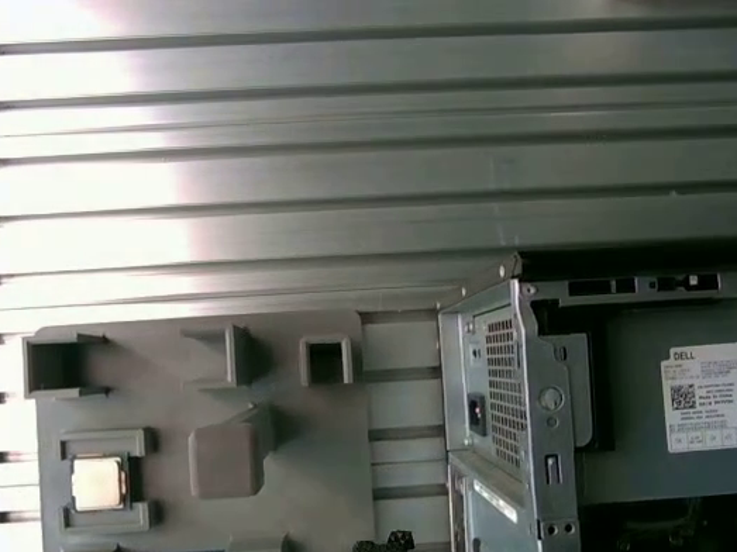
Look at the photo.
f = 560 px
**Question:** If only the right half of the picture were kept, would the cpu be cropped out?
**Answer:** Yes

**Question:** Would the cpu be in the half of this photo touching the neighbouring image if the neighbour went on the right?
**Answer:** No

